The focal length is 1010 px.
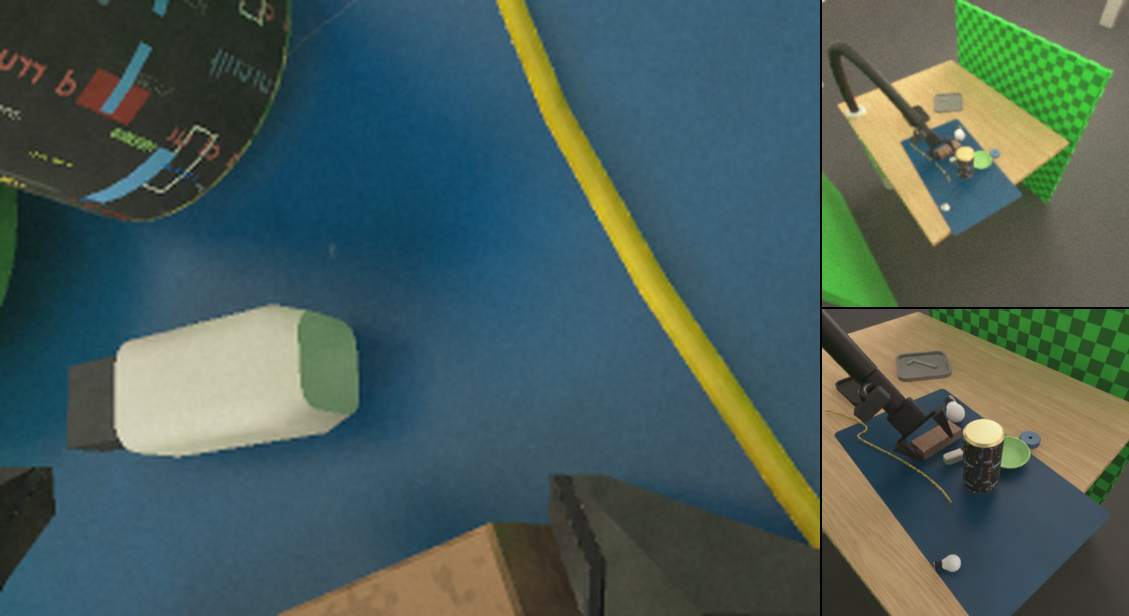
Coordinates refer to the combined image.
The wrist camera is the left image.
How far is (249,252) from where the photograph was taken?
185 mm

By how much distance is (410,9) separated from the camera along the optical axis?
175 mm

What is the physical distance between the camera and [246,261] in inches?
7.28

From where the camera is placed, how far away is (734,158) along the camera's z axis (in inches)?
5.55

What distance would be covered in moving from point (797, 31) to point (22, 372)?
16.3cm

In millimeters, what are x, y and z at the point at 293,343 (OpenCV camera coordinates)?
(-18, 5, 153)

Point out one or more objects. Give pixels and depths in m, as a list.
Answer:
- plug [217, 386]: 0.157 m

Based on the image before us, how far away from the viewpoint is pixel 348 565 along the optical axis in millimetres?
162

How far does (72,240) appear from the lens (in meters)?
0.213

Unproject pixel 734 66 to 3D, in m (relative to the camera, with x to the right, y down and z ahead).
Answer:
(0.045, -0.034, 0.143)

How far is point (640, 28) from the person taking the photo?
0.498ft

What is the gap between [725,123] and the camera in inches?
5.61
